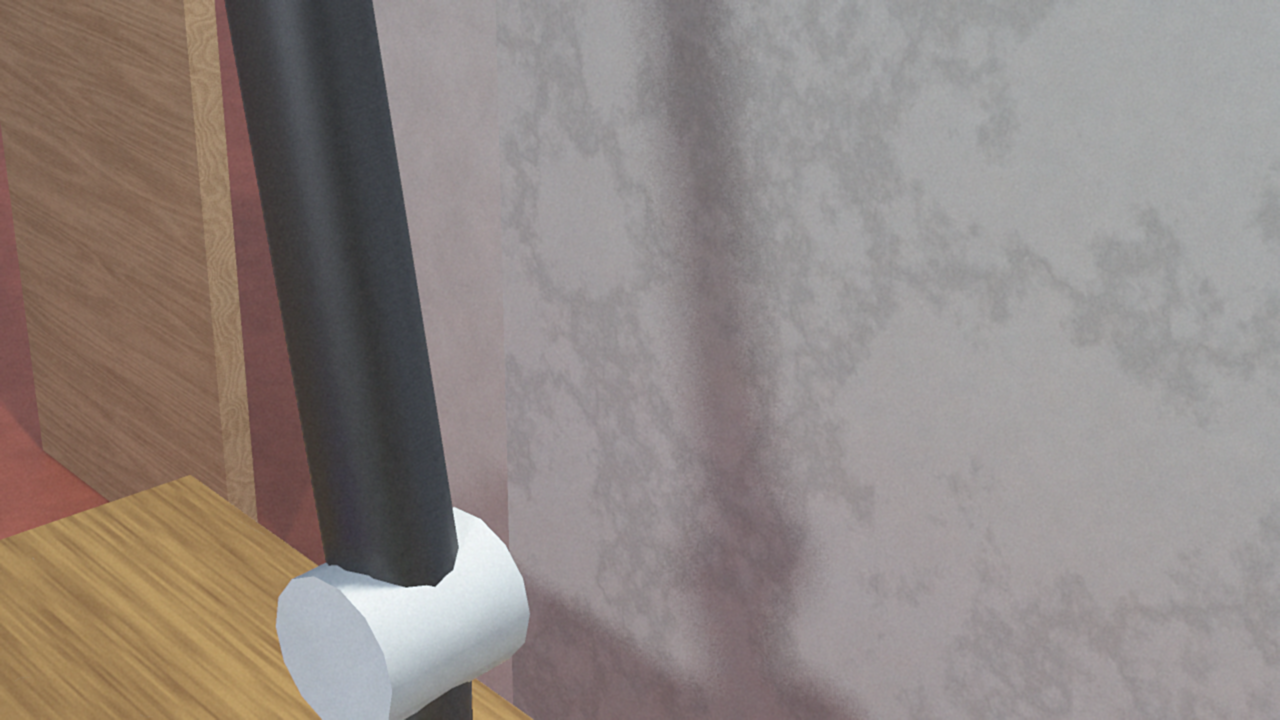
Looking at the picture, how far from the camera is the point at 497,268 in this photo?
6.037 ft

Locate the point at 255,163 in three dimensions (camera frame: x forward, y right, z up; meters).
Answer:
(0.596, -0.111, 0.056)

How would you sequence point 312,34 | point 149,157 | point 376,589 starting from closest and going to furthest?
point 312,34, point 376,589, point 149,157

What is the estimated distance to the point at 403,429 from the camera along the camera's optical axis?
24.16 inches

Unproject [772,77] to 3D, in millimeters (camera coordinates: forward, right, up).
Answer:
(1002, 64, 136)

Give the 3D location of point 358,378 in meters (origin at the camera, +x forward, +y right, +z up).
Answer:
(0.604, -0.082, -0.005)

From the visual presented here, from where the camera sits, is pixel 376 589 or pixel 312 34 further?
pixel 376 589

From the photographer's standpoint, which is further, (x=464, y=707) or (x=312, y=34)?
(x=464, y=707)

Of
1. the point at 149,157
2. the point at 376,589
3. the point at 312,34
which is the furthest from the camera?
the point at 149,157

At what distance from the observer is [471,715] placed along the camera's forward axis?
66.6 centimetres

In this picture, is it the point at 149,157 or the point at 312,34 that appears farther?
the point at 149,157

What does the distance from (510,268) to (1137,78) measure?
0.475m

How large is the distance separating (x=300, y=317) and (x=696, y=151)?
486 millimetres

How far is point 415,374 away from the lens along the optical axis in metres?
0.615

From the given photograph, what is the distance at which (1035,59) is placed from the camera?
875 mm

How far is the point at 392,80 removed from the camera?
6.192ft

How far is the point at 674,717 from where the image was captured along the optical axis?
1.216 metres

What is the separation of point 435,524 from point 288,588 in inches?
1.99

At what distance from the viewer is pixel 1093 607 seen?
936 mm

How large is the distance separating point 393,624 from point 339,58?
6.60 inches

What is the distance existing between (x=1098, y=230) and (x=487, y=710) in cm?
33.6

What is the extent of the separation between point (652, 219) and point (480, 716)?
0.312 meters

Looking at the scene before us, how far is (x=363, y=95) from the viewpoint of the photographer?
1.921 ft
